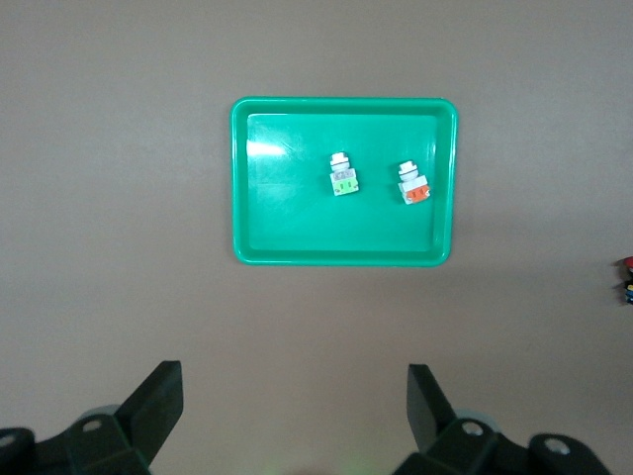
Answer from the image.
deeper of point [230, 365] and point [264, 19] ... point [230, 365]
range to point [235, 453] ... 67.6 cm
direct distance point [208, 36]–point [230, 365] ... 52.4 cm
